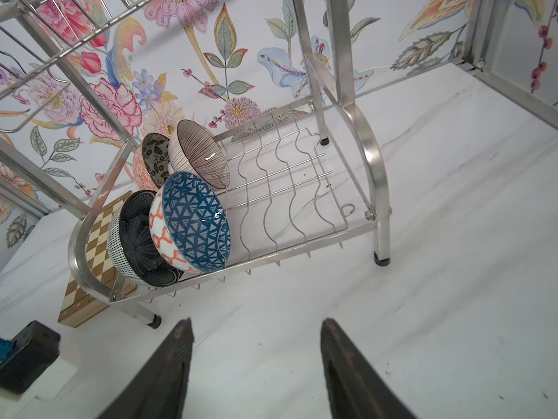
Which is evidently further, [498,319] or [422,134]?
[422,134]

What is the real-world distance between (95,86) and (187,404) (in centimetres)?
58.6

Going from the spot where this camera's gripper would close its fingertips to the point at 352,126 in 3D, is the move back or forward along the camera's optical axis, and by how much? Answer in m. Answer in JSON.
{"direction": "forward", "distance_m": 0.109}

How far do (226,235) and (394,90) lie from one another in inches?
15.98

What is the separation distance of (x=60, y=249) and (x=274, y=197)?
1.777 feet

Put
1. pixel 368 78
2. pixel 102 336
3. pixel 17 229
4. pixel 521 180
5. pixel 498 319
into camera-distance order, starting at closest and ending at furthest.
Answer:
pixel 498 319 → pixel 521 180 → pixel 102 336 → pixel 368 78 → pixel 17 229

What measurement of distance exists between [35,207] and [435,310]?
3.346 ft

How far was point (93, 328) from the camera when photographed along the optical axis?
0.348 m

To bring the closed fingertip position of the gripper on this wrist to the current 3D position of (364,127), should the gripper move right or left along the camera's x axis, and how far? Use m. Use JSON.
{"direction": "right", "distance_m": 0.082}

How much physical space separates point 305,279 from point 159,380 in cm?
24.5

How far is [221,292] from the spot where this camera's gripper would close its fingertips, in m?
0.241

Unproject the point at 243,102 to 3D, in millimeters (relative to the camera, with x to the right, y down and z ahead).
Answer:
(-83, -232, 524)

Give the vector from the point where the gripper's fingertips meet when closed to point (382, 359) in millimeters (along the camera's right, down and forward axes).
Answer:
(105, 81, 136)

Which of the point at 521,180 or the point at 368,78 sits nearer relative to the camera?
the point at 521,180

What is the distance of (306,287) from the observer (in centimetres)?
29.0

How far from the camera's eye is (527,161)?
302mm

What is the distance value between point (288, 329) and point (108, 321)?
0.293 meters

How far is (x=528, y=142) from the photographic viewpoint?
0.315 m

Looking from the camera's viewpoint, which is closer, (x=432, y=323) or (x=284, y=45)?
(x=432, y=323)

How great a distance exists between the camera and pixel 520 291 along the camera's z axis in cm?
23.4

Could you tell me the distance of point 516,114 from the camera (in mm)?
344

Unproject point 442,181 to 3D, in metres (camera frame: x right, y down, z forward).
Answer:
(0.203, -0.034, 0.319)

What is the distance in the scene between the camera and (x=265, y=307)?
29.0 centimetres

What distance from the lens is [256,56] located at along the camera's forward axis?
18.28 inches

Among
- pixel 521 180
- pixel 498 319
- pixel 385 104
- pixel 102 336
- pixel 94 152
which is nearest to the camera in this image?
pixel 498 319

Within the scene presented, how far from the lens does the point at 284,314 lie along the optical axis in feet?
0.916

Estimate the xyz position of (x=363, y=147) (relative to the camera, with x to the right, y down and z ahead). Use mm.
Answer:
(67, -48, 197)
